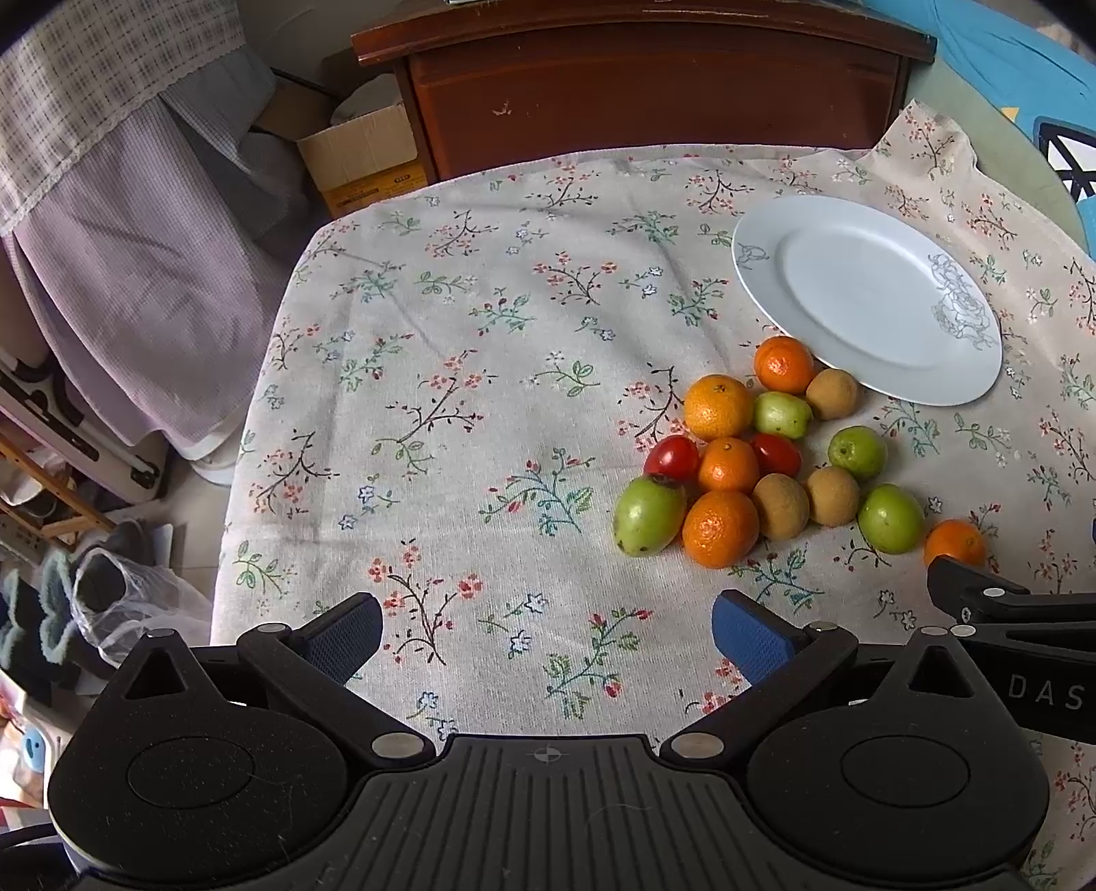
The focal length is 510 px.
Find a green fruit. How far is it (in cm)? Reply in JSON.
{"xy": [649, 515], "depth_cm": 19.7}
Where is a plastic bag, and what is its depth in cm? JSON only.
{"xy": [131, 601], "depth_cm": 40.4}
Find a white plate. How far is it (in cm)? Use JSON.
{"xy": [839, 273], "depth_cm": 28.6}
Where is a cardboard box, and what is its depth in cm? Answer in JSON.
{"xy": [359, 162], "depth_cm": 44.2}
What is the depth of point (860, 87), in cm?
29.5
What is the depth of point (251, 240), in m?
0.431
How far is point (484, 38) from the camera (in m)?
0.267
